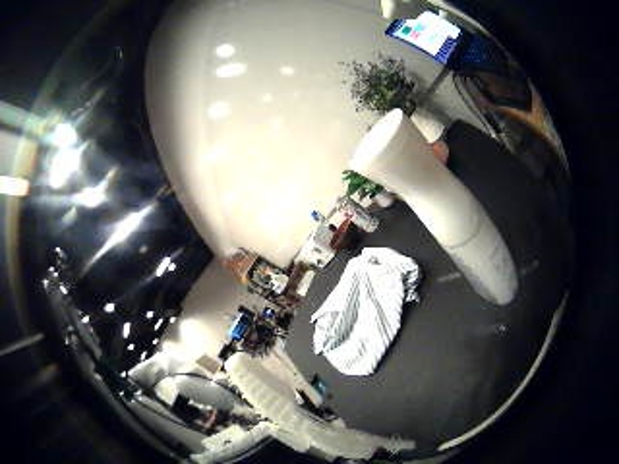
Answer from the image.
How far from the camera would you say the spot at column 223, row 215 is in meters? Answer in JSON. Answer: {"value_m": 2.11}
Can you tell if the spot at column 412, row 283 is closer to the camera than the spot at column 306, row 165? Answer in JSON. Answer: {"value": true}
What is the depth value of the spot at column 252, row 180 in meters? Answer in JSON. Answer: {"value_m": 1.24}
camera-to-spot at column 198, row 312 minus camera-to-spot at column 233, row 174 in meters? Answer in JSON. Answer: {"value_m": 3.19}
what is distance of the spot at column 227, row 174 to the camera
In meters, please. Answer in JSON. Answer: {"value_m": 1.33}
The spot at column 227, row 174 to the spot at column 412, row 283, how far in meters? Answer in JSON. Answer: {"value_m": 1.64}
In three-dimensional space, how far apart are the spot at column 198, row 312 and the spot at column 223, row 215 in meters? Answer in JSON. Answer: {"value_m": 5.29}
